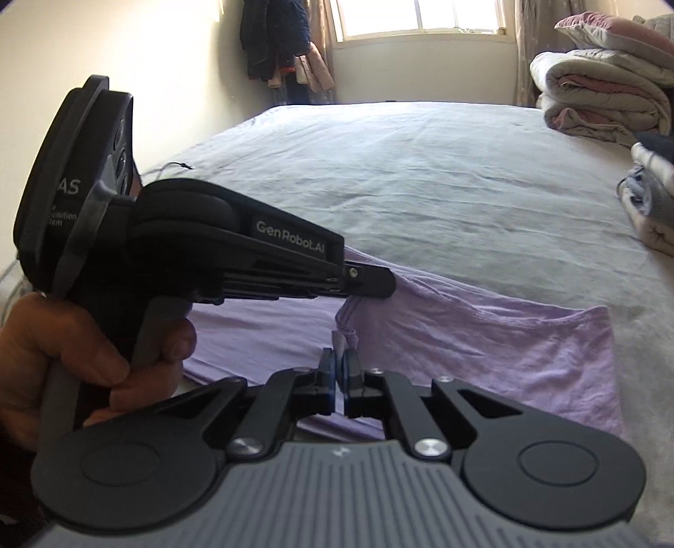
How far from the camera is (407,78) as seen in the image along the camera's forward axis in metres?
2.127

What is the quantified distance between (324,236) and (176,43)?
2.363 m

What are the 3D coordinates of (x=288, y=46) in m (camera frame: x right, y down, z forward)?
(-0.368, -1.736, 1.930)

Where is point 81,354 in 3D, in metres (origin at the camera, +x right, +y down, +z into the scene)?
(-0.090, 0.028, 0.081)

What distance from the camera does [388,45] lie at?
2019 millimetres

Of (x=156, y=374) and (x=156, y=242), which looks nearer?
(x=156, y=242)

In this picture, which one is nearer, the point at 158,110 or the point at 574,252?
the point at 574,252

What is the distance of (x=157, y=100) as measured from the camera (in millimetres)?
1537

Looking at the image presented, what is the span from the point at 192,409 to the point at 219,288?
0.064m

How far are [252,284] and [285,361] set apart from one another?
0.359 feet

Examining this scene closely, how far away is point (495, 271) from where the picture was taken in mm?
276

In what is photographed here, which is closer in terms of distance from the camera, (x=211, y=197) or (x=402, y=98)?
(x=211, y=197)

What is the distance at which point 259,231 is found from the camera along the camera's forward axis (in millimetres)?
99

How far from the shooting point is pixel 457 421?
6.7cm

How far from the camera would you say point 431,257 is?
0.311 m

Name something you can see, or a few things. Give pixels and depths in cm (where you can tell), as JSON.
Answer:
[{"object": "grey bed sheet", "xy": [421, 177], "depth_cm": 49.4}, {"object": "window", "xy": [417, 15]}, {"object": "lilac garment", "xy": [484, 337], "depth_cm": 18.5}]

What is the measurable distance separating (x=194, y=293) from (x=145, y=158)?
77.01 inches

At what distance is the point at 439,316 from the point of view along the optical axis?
19.3 cm
